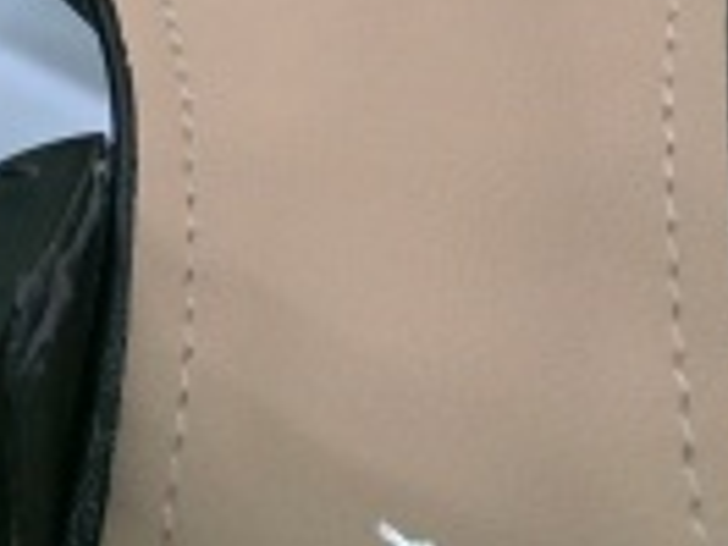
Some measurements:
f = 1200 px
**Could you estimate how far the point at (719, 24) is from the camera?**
78 mm

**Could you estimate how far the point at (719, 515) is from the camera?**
69 mm

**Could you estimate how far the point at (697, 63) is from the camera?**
77 mm

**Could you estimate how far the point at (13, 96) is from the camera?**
463 mm

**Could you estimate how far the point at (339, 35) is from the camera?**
83 mm

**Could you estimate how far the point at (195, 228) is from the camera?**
79 mm

